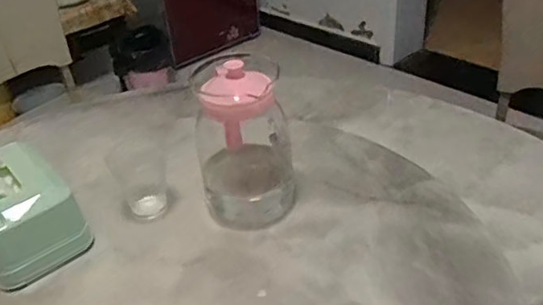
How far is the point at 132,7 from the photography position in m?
2.340

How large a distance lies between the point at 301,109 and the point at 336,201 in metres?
0.324

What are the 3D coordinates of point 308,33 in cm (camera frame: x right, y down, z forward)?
(19.4, -62.4, 287.3)

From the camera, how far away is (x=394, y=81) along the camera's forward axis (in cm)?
264.8

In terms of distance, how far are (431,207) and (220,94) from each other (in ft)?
1.022

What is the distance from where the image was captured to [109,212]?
762 millimetres

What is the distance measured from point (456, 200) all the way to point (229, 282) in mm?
318

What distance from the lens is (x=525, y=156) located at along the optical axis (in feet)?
2.738

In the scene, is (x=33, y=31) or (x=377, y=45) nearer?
(x=33, y=31)

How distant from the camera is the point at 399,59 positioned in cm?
255.8

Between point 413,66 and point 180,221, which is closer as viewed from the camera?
point 180,221

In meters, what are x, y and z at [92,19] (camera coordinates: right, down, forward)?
(-0.754, -0.558, 2.313)

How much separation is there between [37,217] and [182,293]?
0.637ft

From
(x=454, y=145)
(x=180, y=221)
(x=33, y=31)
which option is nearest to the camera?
(x=180, y=221)

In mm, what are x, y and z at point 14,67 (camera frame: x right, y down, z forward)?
(-768, -255, 1649)

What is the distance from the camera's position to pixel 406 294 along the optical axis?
0.611 metres

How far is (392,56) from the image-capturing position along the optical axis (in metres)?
2.556

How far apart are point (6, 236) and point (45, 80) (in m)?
2.060

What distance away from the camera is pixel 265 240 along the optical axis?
2.253ft

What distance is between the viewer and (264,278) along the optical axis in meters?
0.641

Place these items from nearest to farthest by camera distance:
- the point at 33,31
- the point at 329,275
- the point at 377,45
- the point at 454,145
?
the point at 329,275 → the point at 454,145 → the point at 33,31 → the point at 377,45

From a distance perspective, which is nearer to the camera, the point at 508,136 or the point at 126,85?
the point at 508,136

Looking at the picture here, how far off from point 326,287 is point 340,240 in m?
0.074
